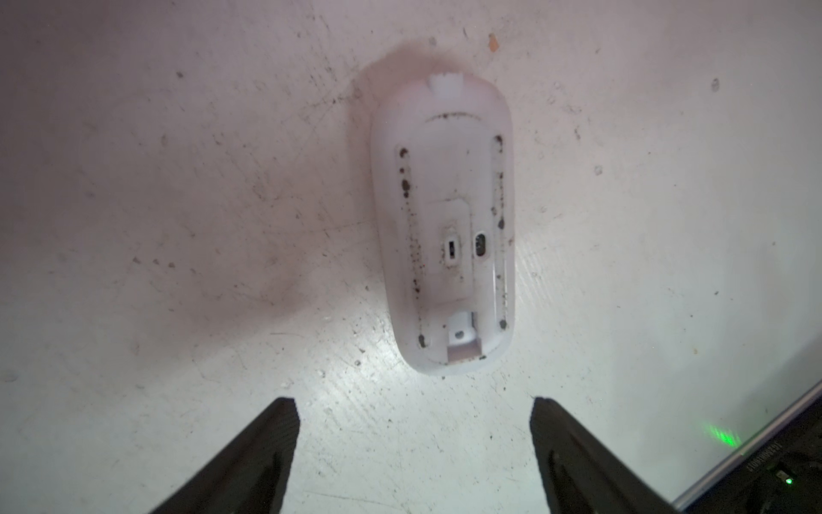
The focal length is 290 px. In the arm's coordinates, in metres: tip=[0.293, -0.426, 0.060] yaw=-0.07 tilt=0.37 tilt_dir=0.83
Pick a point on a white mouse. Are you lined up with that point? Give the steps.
White mouse: at (444, 231)
Spot straight below the gripper: (390, 347)
Error right in the image ≈ 0.016 m
Error up in the image ≈ 0.055 m
Image right, in the arm's axes = (cos(yaw), sin(yaw)) = (cos(-0.07), sin(-0.07)) = (0.998, -0.070)
Image up, in the arm's axes = (-sin(yaw), cos(yaw)) = (0.070, 0.998)
Move = error right * image right + error up * image up = 0.016 * (0.998, -0.070) + 0.055 * (0.070, 0.998) = (0.020, 0.054) m
Target = tip + move = (0.293, -0.426) + (0.020, 0.054) = (0.313, -0.372) m
Length of the move = sqrt(0.020^2 + 0.054^2) = 0.058 m
Lined up (within 0.02 m)? 0.058 >= 0.02, so no
